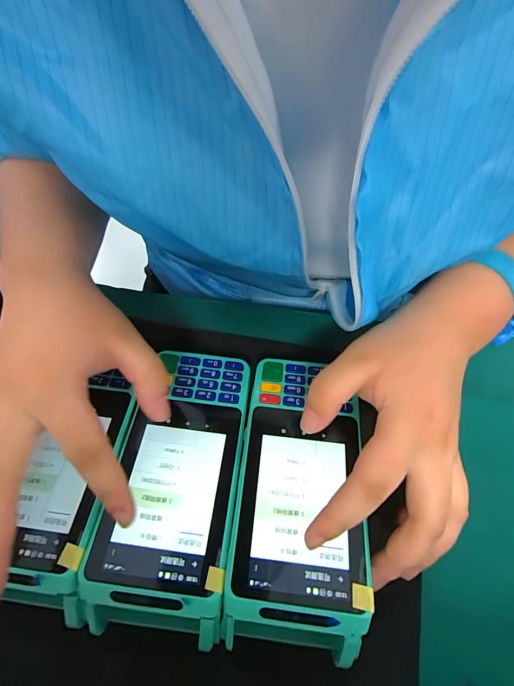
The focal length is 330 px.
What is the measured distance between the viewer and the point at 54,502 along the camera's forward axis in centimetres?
18.5

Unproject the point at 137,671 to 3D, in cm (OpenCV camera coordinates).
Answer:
(-10.0, 27.6, 27.6)

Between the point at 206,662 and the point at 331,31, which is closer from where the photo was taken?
the point at 331,31

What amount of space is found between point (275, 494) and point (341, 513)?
0.048 meters

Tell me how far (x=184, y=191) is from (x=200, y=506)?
0.562 feet

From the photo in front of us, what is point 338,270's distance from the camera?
9.02 inches

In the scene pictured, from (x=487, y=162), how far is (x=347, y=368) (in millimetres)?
115

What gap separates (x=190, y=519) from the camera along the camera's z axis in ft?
0.601

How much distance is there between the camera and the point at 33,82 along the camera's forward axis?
0.459 ft

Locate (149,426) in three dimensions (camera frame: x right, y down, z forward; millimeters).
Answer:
(-69, 53, 210)

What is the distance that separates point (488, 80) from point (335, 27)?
6.3cm

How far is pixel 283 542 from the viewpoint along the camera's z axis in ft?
0.579

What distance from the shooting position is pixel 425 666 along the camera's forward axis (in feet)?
0.658

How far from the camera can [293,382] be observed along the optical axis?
0.227 meters

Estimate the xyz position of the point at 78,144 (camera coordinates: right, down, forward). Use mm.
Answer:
(-83, -92, 152)

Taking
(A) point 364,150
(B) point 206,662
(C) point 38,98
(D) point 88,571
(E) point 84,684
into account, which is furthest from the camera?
(B) point 206,662

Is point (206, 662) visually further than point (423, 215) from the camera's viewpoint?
Yes

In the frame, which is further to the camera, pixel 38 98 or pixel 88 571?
pixel 88 571

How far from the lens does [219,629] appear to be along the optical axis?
0.173m

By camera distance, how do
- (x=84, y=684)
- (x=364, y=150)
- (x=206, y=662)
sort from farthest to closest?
(x=206, y=662)
(x=84, y=684)
(x=364, y=150)

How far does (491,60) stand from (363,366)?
0.134 m

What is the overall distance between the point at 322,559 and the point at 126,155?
0.740 ft

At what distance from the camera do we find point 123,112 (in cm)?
14.9
